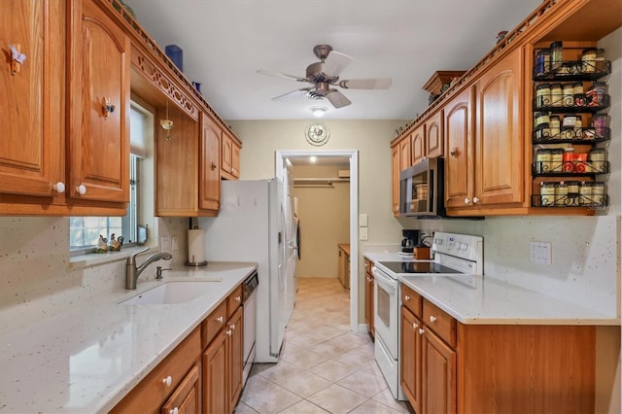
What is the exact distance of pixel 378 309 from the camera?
108 inches

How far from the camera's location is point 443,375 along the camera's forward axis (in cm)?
154

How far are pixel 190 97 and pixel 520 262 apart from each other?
233cm

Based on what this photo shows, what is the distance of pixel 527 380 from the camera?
53.3 inches

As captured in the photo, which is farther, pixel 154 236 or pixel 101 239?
pixel 154 236

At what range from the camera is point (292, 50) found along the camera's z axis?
6.93ft

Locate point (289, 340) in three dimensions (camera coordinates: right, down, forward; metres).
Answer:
(-0.23, 1.40, 3.28)

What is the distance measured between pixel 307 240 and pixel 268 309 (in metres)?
3.79

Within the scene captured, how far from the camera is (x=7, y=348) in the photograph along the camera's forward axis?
0.97 m

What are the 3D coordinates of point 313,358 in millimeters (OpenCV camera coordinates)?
(22, 1393, 2883)

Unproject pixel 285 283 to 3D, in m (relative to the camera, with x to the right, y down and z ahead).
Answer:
(-0.28, 0.82, 3.36)

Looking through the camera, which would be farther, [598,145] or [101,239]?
[101,239]

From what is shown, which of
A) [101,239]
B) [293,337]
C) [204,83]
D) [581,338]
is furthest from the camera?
[293,337]

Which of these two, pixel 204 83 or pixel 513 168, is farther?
pixel 204 83

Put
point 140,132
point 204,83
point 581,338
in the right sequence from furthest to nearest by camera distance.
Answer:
point 204,83
point 140,132
point 581,338

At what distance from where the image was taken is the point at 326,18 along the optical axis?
1778 mm

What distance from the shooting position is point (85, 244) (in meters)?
1.69

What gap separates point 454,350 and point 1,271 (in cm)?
183

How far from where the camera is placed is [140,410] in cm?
88

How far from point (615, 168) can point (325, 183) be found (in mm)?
5325

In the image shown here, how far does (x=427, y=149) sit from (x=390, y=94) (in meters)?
0.67

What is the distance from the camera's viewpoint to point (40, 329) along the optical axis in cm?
112

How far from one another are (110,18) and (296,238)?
362cm
